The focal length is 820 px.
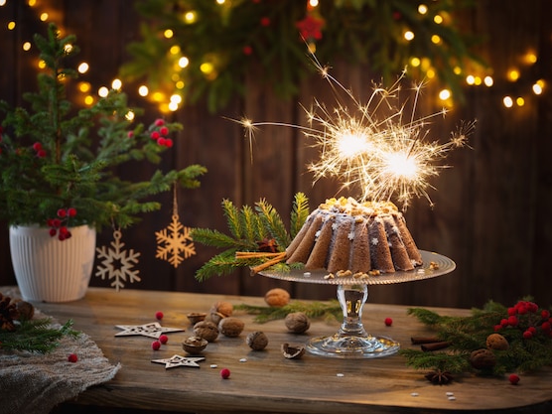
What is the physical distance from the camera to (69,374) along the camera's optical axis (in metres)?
1.57

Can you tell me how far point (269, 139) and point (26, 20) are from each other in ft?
2.98

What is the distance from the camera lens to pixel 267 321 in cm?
205

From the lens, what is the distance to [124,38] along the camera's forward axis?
106 inches

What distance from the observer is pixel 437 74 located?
2480mm

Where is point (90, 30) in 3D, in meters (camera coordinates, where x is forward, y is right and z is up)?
(2.72, -0.61, 0.58)

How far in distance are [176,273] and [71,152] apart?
59 centimetres

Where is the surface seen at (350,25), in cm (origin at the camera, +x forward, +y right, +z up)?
(251, 23, 56)

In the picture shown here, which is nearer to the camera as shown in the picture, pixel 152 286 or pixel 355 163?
pixel 355 163

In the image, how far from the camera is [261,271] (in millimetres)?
1725

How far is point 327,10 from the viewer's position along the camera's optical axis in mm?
2509

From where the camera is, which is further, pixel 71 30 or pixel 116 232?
pixel 71 30

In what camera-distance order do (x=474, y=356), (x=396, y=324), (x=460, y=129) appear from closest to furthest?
(x=474, y=356)
(x=396, y=324)
(x=460, y=129)

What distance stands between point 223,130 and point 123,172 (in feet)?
1.23

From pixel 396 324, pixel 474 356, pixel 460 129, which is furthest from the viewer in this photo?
pixel 460 129

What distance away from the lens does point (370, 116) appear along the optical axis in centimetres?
252

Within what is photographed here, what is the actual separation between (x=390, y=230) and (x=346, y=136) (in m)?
0.30

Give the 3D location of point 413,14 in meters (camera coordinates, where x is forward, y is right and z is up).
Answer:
(2.43, 0.41, 0.57)

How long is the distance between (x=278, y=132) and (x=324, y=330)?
0.87 meters

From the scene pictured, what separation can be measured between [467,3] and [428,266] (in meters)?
0.98

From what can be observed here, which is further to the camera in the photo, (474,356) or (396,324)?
(396,324)

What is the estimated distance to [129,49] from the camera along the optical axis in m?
2.56

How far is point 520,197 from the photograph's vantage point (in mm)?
2517
